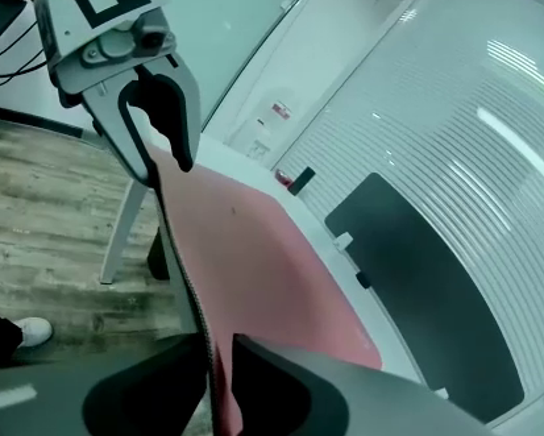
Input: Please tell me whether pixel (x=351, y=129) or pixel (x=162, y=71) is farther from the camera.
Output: pixel (x=351, y=129)
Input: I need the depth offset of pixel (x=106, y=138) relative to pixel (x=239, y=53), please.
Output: -1168 mm
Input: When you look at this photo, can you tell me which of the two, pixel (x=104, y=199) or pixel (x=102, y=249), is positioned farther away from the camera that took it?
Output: pixel (x=104, y=199)
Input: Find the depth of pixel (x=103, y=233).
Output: 837 mm
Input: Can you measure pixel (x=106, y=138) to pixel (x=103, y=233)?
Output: 1067 mm
